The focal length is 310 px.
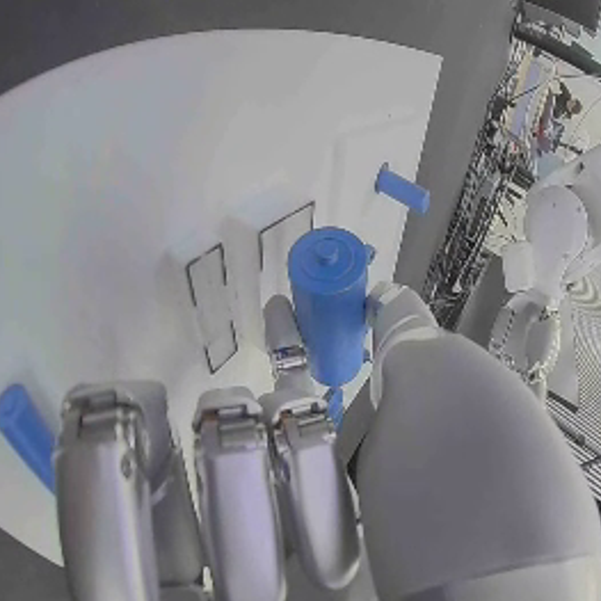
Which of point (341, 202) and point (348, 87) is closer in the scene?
point (348, 87)

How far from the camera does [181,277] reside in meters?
0.134

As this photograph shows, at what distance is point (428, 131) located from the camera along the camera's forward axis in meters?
0.299

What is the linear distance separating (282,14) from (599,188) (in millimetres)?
367

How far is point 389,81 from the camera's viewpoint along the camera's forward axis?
201mm

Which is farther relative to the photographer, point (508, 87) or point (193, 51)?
point (508, 87)

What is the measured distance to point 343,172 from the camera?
201 mm

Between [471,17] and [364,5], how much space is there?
0.729ft

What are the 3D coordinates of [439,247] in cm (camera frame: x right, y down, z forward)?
(28.7, -9.5, 60.1)

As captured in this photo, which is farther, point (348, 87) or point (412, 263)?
point (412, 263)

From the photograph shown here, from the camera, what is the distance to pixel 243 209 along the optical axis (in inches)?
5.85

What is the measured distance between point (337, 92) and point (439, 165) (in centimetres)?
27.5

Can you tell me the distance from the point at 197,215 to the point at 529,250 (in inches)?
12.94

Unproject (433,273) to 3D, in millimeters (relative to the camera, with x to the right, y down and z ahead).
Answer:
(294, -55, 650)

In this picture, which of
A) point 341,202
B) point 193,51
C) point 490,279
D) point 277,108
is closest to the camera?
point 193,51

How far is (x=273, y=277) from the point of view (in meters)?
0.163

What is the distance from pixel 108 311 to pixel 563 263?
0.381 meters

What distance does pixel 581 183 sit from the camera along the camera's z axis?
256mm

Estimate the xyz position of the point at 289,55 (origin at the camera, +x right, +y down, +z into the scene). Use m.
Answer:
(-0.010, -0.092, 0.132)

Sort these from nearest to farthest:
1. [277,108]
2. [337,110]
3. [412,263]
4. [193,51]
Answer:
[193,51], [277,108], [337,110], [412,263]

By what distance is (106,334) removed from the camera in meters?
0.113

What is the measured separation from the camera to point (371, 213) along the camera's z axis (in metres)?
0.252

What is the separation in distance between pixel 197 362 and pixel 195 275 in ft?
0.157
